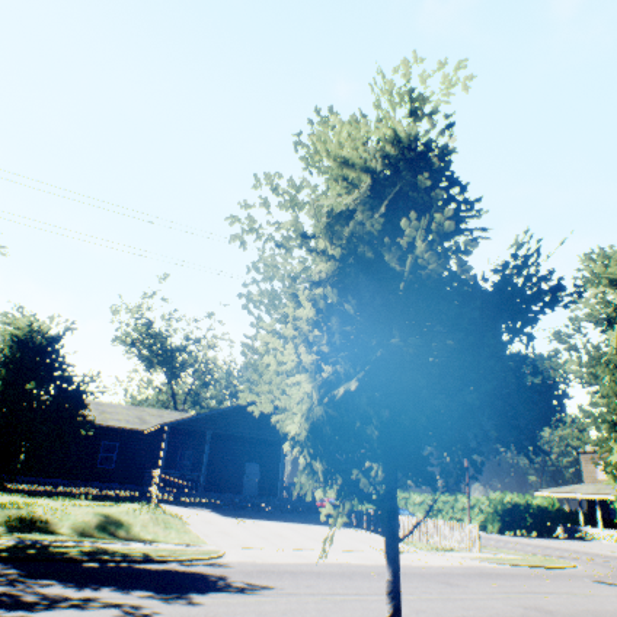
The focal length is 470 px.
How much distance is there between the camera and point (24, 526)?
1592 cm

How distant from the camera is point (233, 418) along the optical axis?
28700mm

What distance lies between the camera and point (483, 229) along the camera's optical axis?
202 inches

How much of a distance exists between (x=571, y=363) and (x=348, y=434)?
21.1 ft

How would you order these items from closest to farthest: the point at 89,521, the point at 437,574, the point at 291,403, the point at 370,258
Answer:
the point at 370,258, the point at 291,403, the point at 437,574, the point at 89,521

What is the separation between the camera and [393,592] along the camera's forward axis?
466 centimetres

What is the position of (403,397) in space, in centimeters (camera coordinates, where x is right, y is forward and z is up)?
(93, 466, -89)

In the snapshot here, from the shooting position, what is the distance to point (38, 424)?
12.0 metres

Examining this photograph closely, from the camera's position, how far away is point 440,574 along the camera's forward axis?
48.6 feet

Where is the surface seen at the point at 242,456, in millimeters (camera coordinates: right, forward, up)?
(-4863, 33316, -10697)

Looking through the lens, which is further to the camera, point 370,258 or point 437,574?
point 437,574

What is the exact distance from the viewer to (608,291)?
9.12 meters

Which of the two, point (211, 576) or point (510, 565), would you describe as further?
point (510, 565)

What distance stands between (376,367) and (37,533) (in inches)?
643

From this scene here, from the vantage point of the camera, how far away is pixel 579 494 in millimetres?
43791

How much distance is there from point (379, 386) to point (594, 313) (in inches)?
253

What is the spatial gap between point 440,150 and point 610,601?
13.7 m

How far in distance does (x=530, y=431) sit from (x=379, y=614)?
229ft

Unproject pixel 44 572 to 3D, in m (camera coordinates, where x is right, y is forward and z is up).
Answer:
(-5.86, 9.96, -5.85)

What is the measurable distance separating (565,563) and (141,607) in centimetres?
1940

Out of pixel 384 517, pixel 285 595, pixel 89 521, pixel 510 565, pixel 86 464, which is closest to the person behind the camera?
pixel 384 517

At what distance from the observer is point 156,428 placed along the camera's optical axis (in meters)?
27.3

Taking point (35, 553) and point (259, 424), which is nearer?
point (35, 553)
